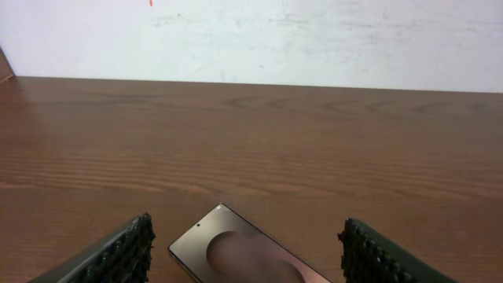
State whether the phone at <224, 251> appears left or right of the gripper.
left
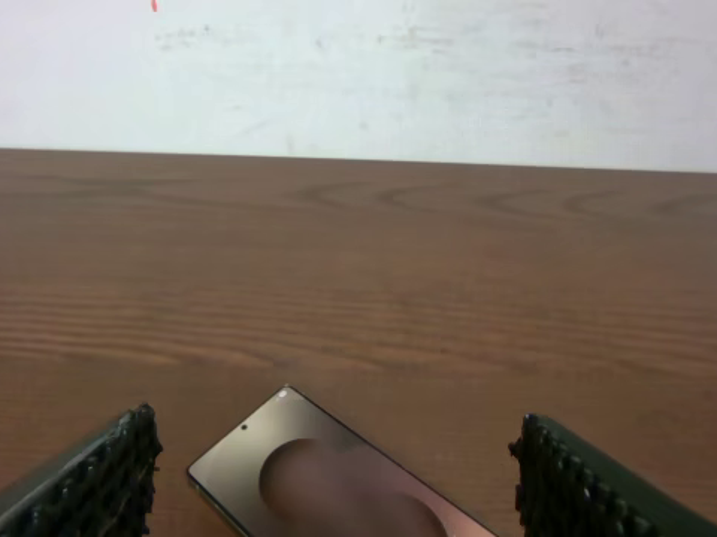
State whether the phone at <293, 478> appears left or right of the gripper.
left
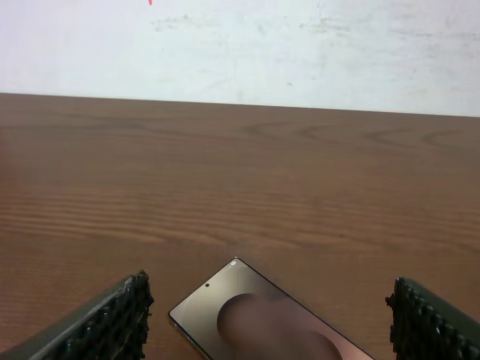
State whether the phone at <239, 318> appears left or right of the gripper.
left
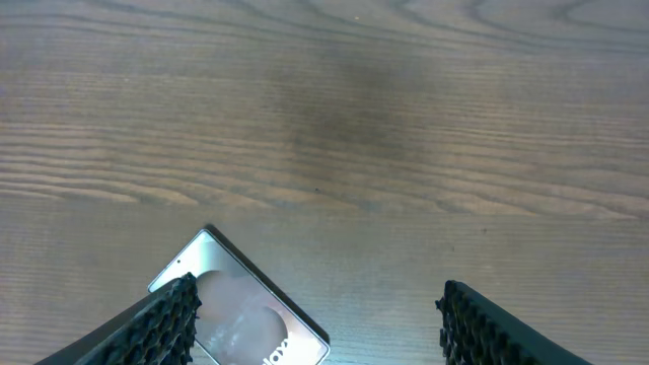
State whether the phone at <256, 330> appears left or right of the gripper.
left
